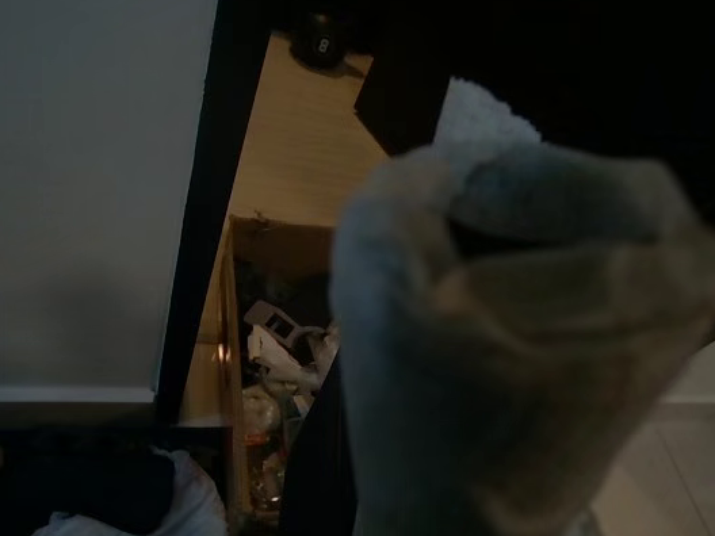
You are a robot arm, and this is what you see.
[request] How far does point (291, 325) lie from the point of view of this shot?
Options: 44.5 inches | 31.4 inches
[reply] 31.4 inches
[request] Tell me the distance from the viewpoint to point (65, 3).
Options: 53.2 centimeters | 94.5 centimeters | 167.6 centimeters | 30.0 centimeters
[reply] 30.0 centimeters
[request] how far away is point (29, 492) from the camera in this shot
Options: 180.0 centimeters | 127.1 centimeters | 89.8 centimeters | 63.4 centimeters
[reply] 63.4 centimeters
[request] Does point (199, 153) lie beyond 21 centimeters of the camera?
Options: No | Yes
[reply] Yes
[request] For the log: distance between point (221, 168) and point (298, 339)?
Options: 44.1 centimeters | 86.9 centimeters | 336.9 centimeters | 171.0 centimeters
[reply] 44.1 centimeters
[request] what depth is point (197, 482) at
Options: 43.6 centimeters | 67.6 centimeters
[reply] 67.6 centimeters
